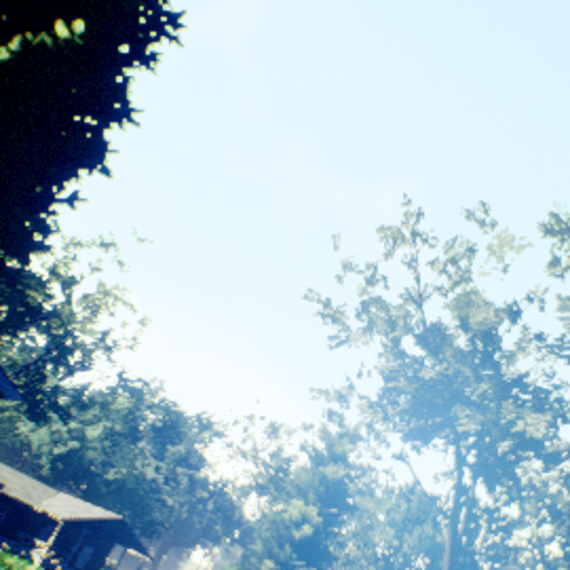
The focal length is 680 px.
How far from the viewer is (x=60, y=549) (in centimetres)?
5893

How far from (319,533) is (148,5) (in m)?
28.4

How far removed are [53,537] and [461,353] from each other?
4605 centimetres

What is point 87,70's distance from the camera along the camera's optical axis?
17965 millimetres

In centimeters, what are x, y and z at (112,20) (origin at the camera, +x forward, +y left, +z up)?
(1834, 394, 619)

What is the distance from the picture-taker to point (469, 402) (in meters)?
28.4

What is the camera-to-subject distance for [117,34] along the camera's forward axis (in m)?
19.2

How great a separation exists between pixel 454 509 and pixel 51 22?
2242 centimetres

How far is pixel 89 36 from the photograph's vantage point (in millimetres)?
18377

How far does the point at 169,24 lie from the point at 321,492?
2746 centimetres

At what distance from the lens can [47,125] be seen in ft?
55.9

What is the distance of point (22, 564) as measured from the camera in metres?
27.5

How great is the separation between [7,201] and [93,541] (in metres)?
58.7

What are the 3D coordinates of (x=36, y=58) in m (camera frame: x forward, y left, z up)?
(17.84, 5.58, 5.07)

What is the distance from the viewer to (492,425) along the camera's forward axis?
86.5 feet

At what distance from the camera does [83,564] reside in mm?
66119

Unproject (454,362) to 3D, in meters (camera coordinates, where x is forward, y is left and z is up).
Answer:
(27.67, -7.28, -3.36)
